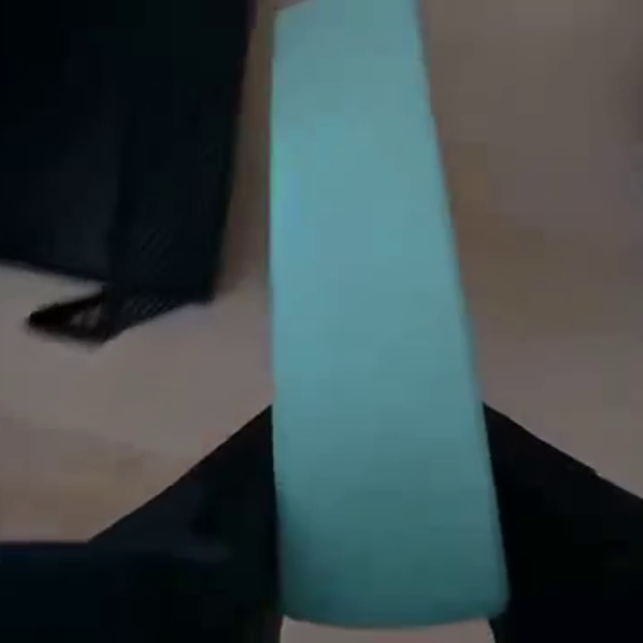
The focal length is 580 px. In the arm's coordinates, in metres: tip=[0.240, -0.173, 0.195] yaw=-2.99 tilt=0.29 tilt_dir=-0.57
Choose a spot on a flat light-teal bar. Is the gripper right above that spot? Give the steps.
Flat light-teal bar: pixel (370, 304)
Spot straight below the gripper: (374, 421)
Gap right in the picture ≈ 0.002 m
Gap up in the picture ≈ 0.025 m
Picture right, in the arm's axes = (cos(yaw), sin(yaw)) = (cos(-2.99), sin(-2.99)) = (-0.989, -0.151)
Picture up, in the arm's axes = (-sin(yaw), cos(yaw)) = (0.151, -0.989)
Move = gap right * picture right + gap up * picture up = 0.002 * (-0.989, -0.151) + 0.025 * (0.151, -0.989) = (0.002, -0.025) m
Goal = tip + move = (0.240, -0.173) + (0.002, -0.025) = (0.242, -0.198) m
Length of the move = sqrt(0.002^2 + (-0.025)^2) = 0.025 m
Lined up (within 0.02 m)? 0.025 >= 0.02, so no
